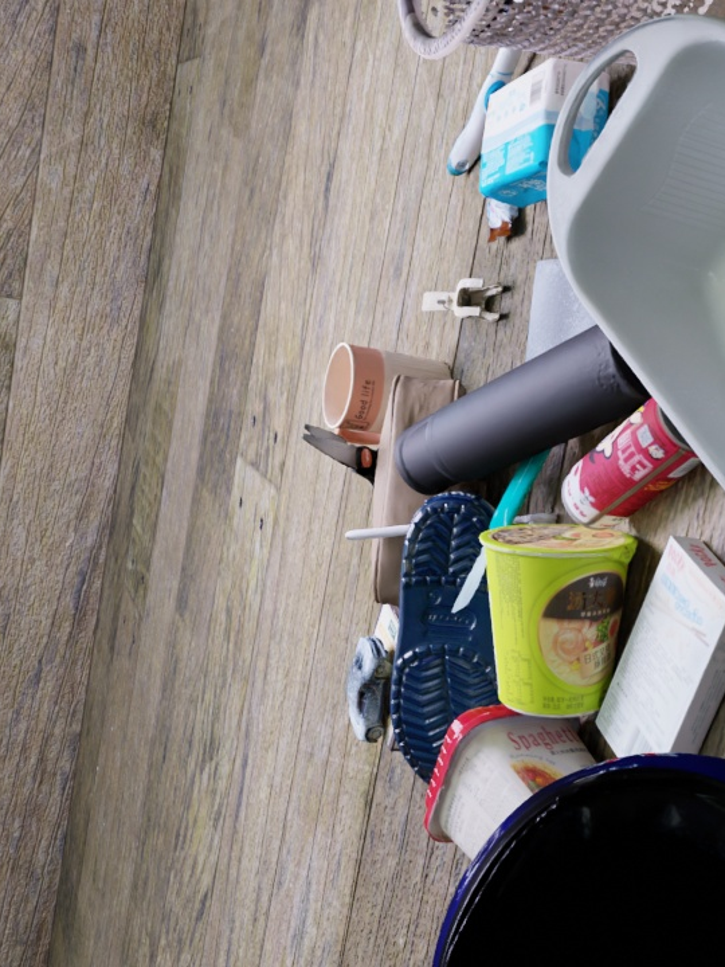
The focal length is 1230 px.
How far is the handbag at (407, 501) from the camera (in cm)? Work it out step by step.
Edge pixels: (443, 378), (378, 603)
Physical span ~ 20.9 cm
Span in the image = sqrt((443 - 378)**2 + (603 - 378)**2) = 234 px
Depth = focal length * physical span / span in the image = 1230 * 20.9 / 234 = 109.9 cm
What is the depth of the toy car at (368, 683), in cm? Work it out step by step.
Edge pixels: (371, 636), (363, 741)
Physical span ~ 9.9 cm
Span in the image = sqrt((371 - 363)**2 + (741 - 636)**2) = 105 px
Depth = focal length * physical span / span in the image = 1230 * 9.9 / 105 = 116.0 cm
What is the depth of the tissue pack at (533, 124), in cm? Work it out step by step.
Edge pixels: (544, 61), (544, 199)
Physical span ~ 11.2 cm
Span in the image = 199 - 61 = 138 px
Depth = focal length * physical span / span in the image = 1230 * 11.2 / 138 = 99.8 cm
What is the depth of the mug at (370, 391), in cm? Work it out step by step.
Edge pixels: (325, 377), (450, 377)
Physical span ~ 12.4 cm
Span in the image = 450 - 325 = 125 px
Depth = focal length * physical span / span in the image = 1230 * 12.4 / 125 = 122.0 cm
